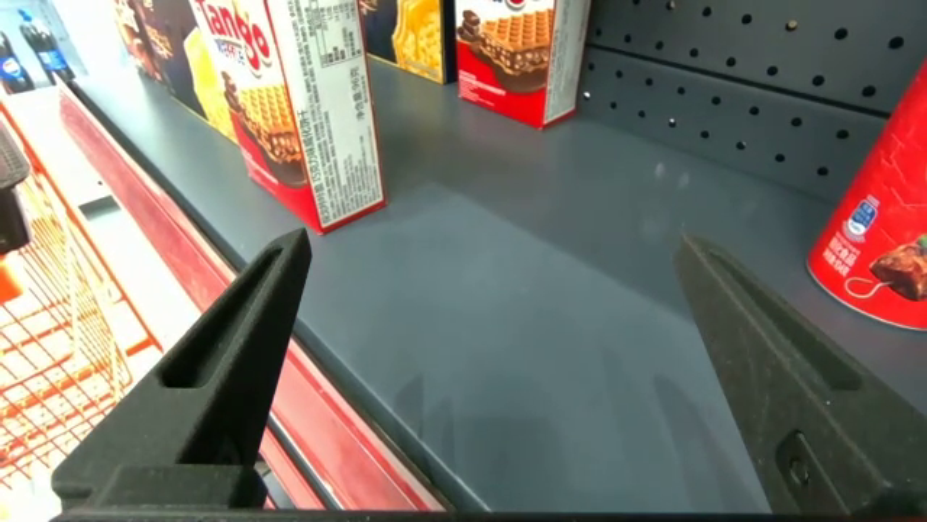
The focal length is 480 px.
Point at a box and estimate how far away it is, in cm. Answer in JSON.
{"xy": [519, 35], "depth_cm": 37.9}
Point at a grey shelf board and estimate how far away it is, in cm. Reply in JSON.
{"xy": [497, 328], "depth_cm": 24.6}
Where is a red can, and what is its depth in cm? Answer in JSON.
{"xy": [866, 261], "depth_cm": 24.1}
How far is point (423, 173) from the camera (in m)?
0.353
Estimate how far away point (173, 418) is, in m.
0.070
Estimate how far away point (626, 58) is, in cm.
38.0
